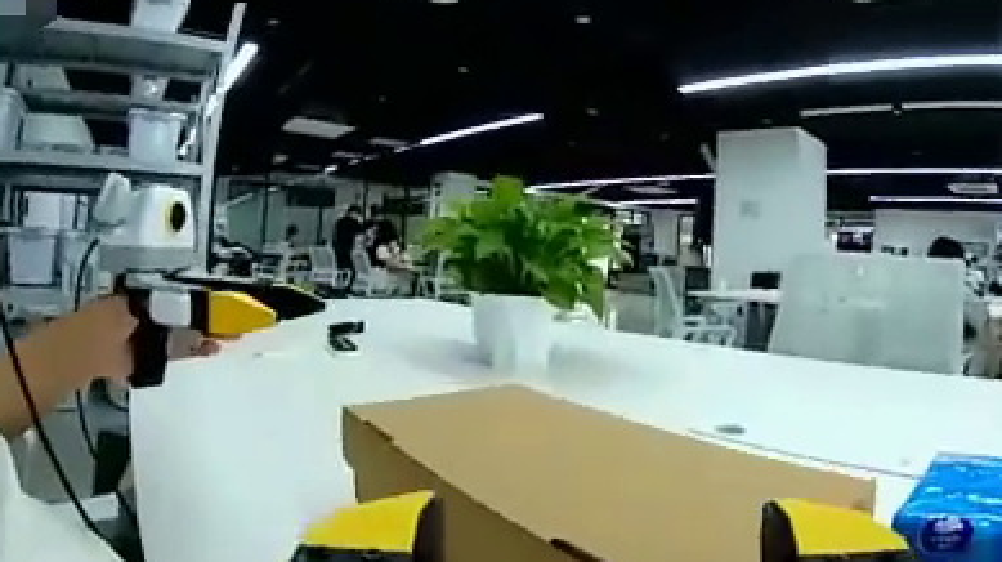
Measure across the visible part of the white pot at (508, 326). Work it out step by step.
True span ≈ 13.9 cm
Edge pixels: (475, 333), (552, 333)
Span in pixels = 552 − 475 = 77 px
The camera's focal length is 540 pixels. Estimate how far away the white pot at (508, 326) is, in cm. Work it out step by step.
Distance = focal length × true span / span in pixels = 540 × 13.9 / 77 = 97.5 cm
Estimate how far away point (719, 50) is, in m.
3.827
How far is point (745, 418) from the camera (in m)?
0.673
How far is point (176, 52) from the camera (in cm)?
181.3
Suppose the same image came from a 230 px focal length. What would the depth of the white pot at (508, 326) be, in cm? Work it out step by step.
Distance = focal length × true span / span in pixels = 230 × 13.9 / 77 = 41.5 cm
